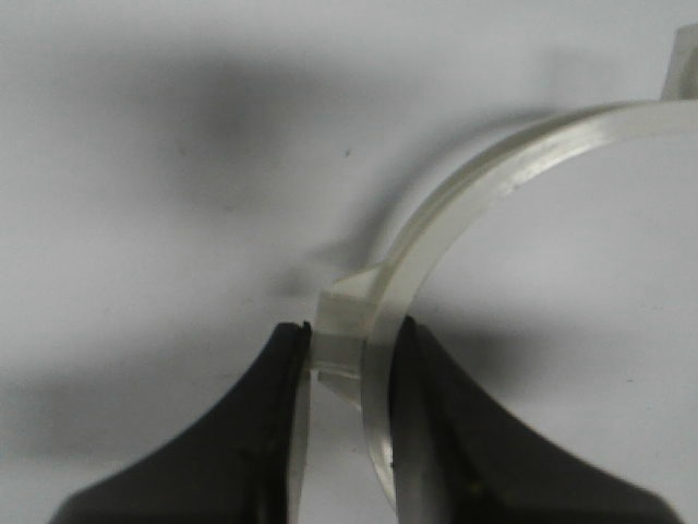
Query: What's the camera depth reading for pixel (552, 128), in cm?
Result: 11.3
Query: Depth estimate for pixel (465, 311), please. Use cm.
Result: 16.0
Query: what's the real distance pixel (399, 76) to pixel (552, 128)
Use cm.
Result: 4.5
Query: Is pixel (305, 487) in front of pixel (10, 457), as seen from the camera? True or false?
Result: false
